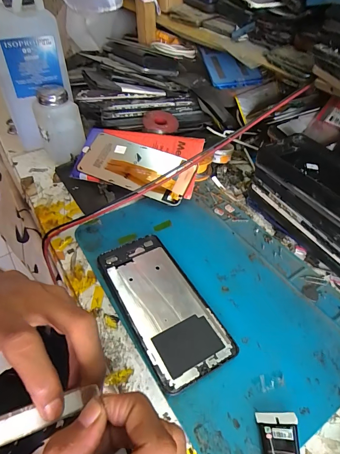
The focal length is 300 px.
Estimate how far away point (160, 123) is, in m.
0.44
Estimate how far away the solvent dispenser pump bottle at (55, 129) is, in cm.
44.7
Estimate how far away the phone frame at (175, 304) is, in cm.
29.4
